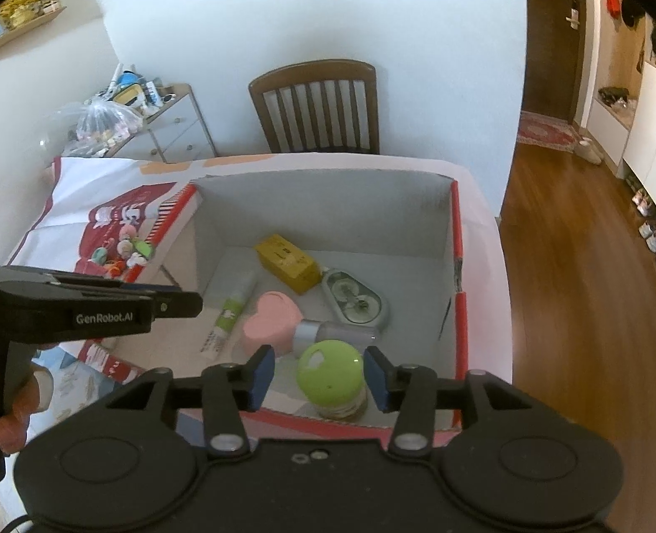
- is the green oval case near (354,300) behind the surface at (466,223) depth-wise
- no
- closer to camera: the yellow carton near (287,262) or the green lid near (329,369)?
- The green lid is in front.
- Find the depth of the wooden chair near (314,108). Use centimetres.
- That's 108.6 centimetres.
- How far off is the open cardboard box near (319,212) from whoever took this picture? Use centimetres.
- About 32.8 centimetres.
- How far from the camera would you say the silver cap near (307,334) is? Use centimetres.
- I'd estimate 25.7 centimetres.
- From where the camera sits, does the pink heart dish near (270,321) lie nearer than the surface at (535,151)?
- yes
- Please estimate how far the yellow carton near (287,262) lies from the silver cap near (307,334). Use centimetres.
- Estimated: 9.4 centimetres.
- Say the depth of the green label near (229,317). Use centimetres.
- 31.7 centimetres, roughly.
